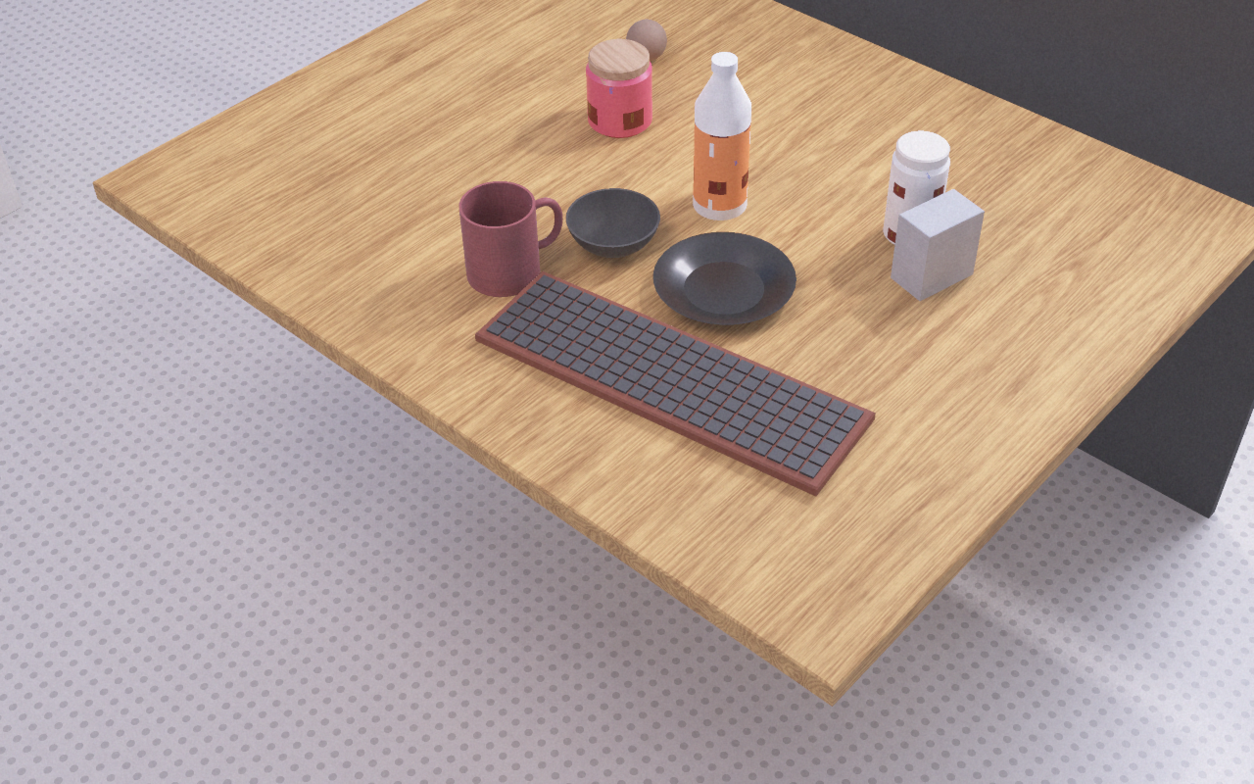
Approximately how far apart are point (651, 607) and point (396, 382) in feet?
2.488

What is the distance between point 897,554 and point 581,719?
0.798m

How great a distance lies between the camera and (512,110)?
2.084 m

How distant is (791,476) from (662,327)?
0.257m

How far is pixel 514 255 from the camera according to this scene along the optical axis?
1.776 m

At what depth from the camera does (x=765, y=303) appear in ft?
5.858

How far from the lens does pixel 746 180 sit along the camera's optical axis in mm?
1890

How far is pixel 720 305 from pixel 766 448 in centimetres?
24.1

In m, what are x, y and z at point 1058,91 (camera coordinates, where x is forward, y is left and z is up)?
(2.195, -0.606, 0.422)

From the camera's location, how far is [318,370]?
106.59 inches

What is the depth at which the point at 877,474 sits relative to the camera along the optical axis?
1607 millimetres

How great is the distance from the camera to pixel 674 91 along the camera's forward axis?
210.9 cm

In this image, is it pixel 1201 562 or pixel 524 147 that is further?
pixel 1201 562

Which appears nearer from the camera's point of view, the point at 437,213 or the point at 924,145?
the point at 924,145

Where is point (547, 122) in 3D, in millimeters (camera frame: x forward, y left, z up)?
(2063, 105, 356)

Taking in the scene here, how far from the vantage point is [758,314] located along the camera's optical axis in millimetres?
1763

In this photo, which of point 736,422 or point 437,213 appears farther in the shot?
point 437,213
